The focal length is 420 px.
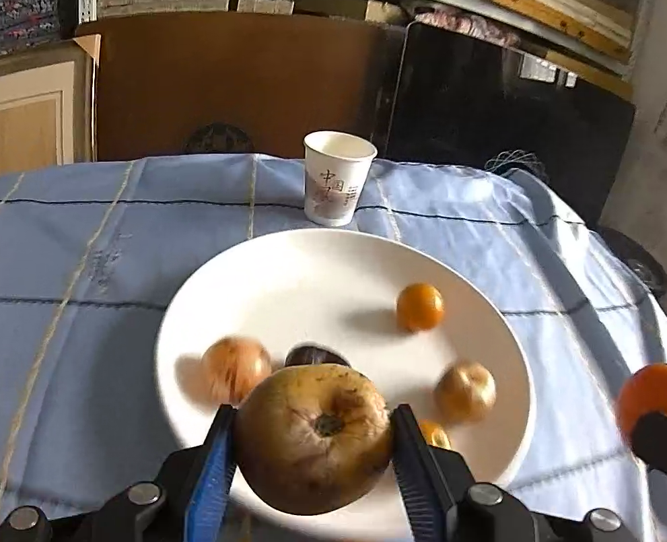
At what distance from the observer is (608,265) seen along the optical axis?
480 mm

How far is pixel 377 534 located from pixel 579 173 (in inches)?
60.52

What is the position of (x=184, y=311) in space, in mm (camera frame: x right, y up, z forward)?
(-101, -26, 267)

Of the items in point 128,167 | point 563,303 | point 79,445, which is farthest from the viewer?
point 128,167

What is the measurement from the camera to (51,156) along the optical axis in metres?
0.959

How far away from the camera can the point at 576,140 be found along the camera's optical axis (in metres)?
1.239

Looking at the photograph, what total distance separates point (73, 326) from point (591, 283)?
55.2 cm

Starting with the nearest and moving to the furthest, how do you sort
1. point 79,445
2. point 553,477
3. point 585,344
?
point 79,445, point 553,477, point 585,344

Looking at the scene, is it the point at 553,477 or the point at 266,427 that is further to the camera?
the point at 553,477

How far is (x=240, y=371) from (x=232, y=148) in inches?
42.67

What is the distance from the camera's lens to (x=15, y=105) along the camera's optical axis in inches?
33.95

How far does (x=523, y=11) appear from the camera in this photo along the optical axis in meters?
1.020

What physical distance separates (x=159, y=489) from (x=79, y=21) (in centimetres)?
131.0

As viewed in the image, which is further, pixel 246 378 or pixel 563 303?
pixel 563 303

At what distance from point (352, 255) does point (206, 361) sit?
0.170 meters

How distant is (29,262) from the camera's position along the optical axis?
317 millimetres

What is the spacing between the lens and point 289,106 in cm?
115.8

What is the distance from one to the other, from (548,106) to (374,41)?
601mm

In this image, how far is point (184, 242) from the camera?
1.228 feet

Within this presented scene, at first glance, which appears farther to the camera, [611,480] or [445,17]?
[445,17]

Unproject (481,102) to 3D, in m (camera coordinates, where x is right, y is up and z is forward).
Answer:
(0.453, 0.522, 1.141)

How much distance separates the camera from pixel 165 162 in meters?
0.481

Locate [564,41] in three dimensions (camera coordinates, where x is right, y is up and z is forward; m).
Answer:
(0.815, 0.830, 1.134)
